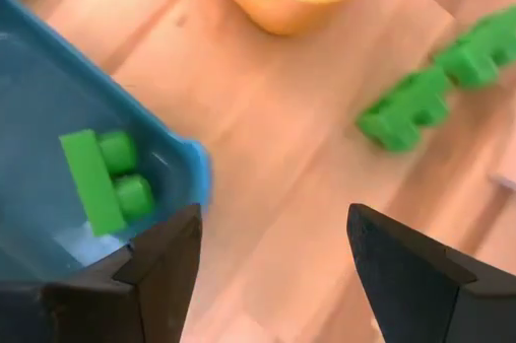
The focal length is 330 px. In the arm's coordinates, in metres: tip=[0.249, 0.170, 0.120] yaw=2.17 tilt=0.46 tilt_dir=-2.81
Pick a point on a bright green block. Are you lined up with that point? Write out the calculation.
Bright green block: at (489, 48)
Going straight down, the gripper lands at: (242, 206)
Offset right in the picture: about 0.183 m
Offset up in the picture: about 0.117 m
Picture right, in the arm's axes = (cos(yaw), sin(yaw)) = (cos(2.17), sin(2.17)) = (-0.564, 0.826)
Picture up, in the arm's axes = (-sin(yaw), cos(yaw)) = (-0.826, -0.564)
Move = offset right * picture right + offset up * picture up = 0.183 * (-0.564, 0.826) + 0.117 * (-0.826, -0.564) = (-0.200, 0.085) m
Target = tip + move = (0.249, 0.170) + (-0.200, 0.085) = (0.049, 0.255) m
Length of the move = sqrt((-0.200)^2 + 0.085^2) = 0.217 m
Lined up (within 0.02 m)? 0.217 >= 0.02, so no
